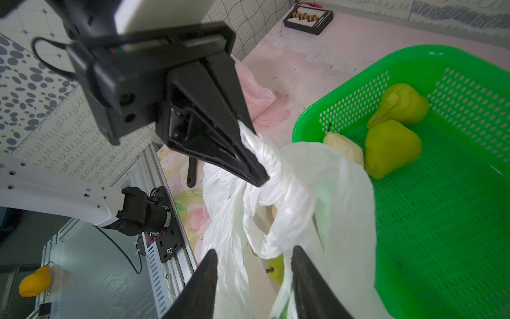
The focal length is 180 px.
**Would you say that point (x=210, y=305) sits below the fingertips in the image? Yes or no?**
Yes.

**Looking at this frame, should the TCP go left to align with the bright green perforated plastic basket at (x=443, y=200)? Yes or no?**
No.

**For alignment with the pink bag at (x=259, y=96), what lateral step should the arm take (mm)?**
12 mm to the right.

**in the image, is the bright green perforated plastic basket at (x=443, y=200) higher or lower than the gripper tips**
Higher.

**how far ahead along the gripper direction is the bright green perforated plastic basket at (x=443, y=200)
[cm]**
15.3 cm.

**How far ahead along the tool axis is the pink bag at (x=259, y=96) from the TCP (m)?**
0.364 m.

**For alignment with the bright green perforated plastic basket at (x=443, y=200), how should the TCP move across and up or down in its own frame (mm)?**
287 mm to the right; 88 mm down.

